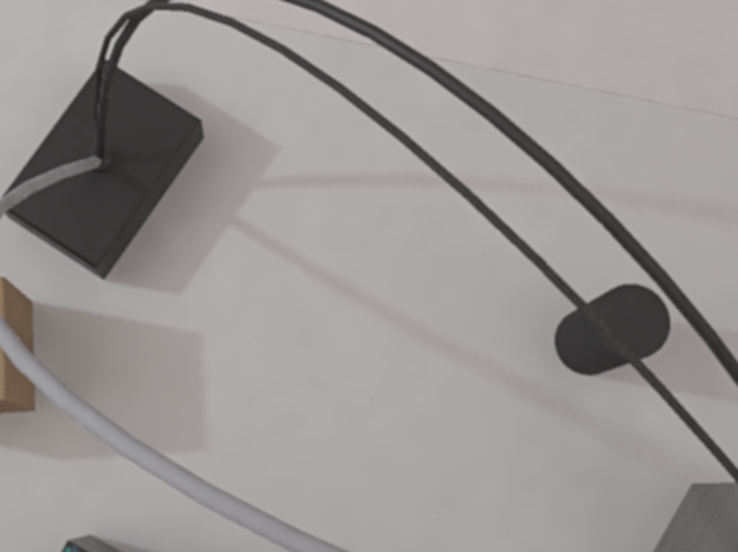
the cylinder located at (625,317) z distance from camera - 56.8 centimeters
the spot at pixel (39,156) z distance from camera - 59.8 centimeters
more distant of the spot at pixel (343,94) / the spot at pixel (97,257) - The spot at pixel (97,257)
estimated 3D distance, the spot at pixel (89,208) to the spot at pixel (571,366) - 27.7 centimeters
the spot at pixel (89,208) distance from viewpoint - 59.5 centimeters
camera-to-spot at pixel (675,164) distance - 67.0 centimeters
